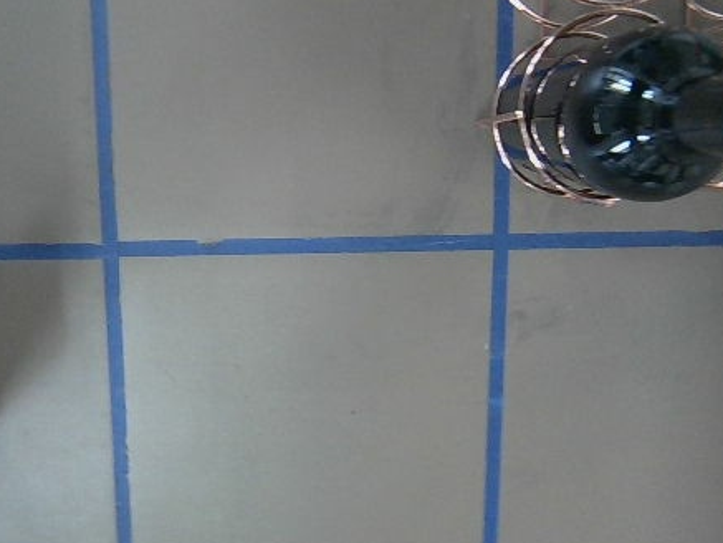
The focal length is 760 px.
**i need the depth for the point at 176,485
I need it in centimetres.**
49.4 centimetres

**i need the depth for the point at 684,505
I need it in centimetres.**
51.0 centimetres

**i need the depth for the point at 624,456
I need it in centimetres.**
50.4 centimetres

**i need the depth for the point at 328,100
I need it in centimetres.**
46.6 centimetres

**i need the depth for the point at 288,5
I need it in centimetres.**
45.7 centimetres

